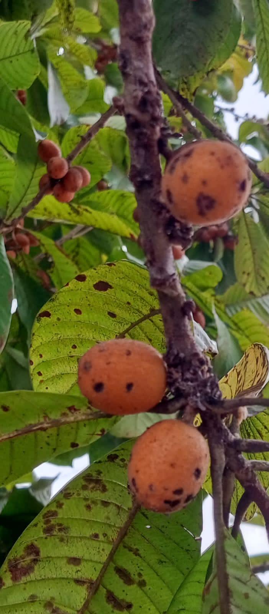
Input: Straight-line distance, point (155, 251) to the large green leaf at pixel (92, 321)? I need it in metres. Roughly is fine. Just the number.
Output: 0.11
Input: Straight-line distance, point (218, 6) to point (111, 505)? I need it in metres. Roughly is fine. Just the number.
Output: 0.26
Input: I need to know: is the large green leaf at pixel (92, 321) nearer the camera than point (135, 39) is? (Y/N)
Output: N.
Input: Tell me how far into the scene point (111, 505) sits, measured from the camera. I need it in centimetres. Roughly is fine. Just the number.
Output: 39
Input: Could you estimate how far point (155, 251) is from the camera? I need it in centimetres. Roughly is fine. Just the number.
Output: 32
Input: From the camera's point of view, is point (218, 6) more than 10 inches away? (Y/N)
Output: Y.
